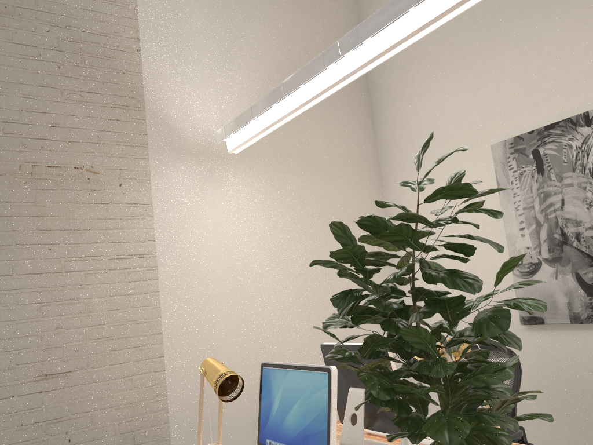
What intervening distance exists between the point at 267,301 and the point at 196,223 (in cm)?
71

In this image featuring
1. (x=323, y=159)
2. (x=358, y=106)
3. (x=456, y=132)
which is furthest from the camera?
(x=358, y=106)

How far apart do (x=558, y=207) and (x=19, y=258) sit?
9.94 ft

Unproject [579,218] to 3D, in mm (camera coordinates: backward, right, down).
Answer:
(-2940, 1620, -70)

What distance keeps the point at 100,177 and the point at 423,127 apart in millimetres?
2361

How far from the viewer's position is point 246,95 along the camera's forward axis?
12.1ft

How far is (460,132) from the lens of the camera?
12.0ft

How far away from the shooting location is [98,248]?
9.57 ft

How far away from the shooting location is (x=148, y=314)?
3.01 metres

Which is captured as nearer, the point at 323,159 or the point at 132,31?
the point at 132,31

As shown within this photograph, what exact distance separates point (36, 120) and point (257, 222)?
1476 mm

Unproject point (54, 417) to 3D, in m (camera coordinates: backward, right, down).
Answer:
(-2.65, -1.25, 0.96)

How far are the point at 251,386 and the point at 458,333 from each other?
2381 mm

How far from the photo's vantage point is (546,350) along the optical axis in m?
3.16

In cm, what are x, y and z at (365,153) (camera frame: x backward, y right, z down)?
(-425, 57, -64)

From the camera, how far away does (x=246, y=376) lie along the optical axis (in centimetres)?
330

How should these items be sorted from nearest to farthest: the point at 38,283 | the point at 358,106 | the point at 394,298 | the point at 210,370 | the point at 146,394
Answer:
1. the point at 394,298
2. the point at 210,370
3. the point at 38,283
4. the point at 146,394
5. the point at 358,106

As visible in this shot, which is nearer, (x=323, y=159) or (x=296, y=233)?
(x=296, y=233)

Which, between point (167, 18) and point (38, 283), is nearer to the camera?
point (38, 283)

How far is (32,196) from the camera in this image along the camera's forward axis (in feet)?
9.09

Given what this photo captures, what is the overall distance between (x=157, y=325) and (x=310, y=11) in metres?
2.77

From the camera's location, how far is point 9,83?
2805 millimetres

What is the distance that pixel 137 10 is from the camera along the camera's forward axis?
130 inches
